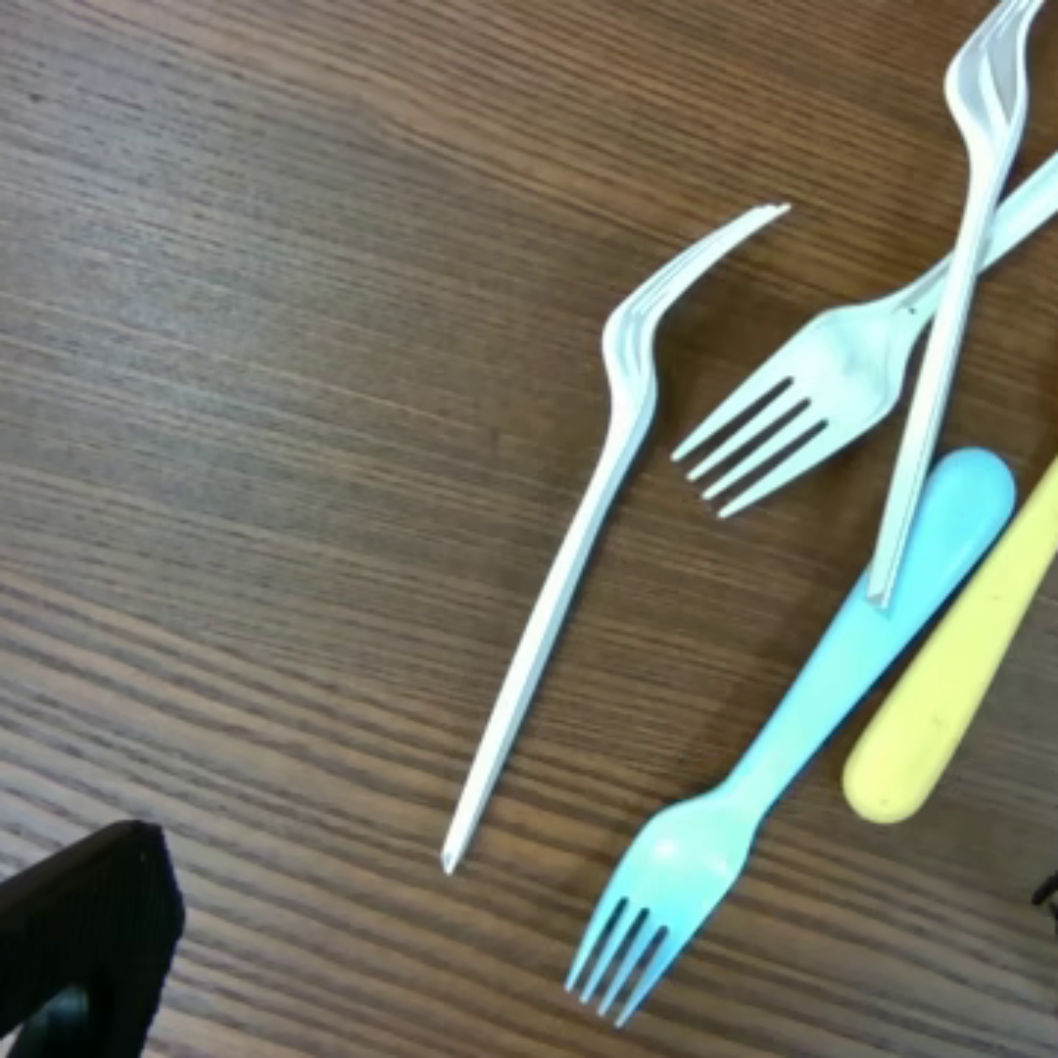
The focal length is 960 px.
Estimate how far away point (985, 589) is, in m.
0.229
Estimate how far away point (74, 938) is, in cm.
7.9
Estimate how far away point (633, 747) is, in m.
0.226
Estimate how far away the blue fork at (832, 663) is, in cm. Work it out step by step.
Actual size ≈ 15.9 cm
Edge pixels: (580, 998), (989, 456)
Size in pixels = sqrt((989 - 580)^2 + (998 - 456)^2) = 679 px
Depth = focal length * actual size / size in pixels = 960 * 15.9 / 679 = 22.5 cm
